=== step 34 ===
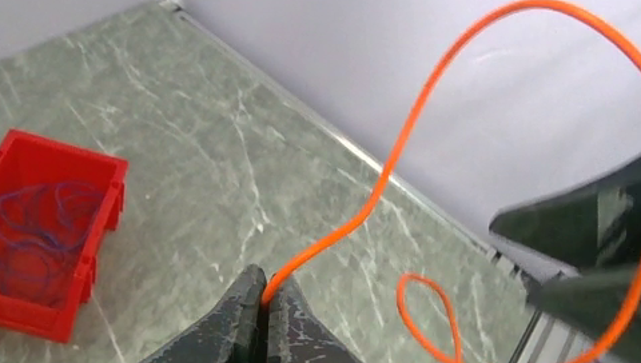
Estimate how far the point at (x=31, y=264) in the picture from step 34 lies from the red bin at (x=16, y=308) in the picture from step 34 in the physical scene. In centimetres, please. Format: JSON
{"estimate_cm": 7.7}
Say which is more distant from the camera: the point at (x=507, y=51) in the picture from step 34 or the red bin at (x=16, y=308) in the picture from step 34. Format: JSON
{"estimate": "point at (x=507, y=51) in the picture from step 34"}
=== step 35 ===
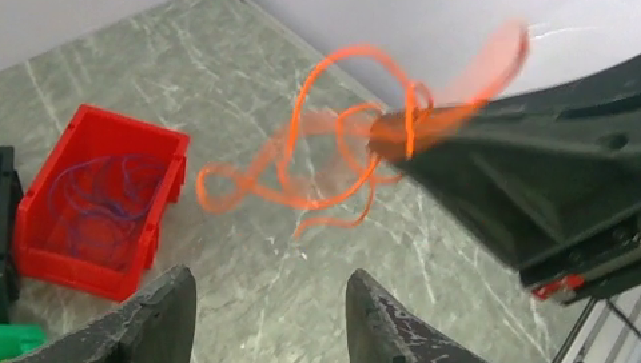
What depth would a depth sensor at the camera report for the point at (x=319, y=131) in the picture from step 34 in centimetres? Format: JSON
{"estimate_cm": 81.3}
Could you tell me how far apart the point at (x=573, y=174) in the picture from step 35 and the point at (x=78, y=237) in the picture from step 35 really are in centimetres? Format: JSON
{"estimate_cm": 50.9}
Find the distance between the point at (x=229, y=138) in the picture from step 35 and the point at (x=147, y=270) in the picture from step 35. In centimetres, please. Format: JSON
{"estimate_cm": 21.3}
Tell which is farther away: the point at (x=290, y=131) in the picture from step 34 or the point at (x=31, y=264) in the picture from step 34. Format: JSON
{"estimate": "point at (x=290, y=131) in the picture from step 34"}
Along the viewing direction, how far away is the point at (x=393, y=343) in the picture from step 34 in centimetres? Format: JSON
{"estimate_cm": 63.3}
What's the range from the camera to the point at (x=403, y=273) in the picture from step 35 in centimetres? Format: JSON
{"estimate_cm": 66.5}
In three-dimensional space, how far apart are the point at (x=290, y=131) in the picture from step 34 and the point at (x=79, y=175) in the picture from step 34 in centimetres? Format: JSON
{"estimate_cm": 30.5}
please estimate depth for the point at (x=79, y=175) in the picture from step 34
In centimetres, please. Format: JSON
{"estimate_cm": 57.7}
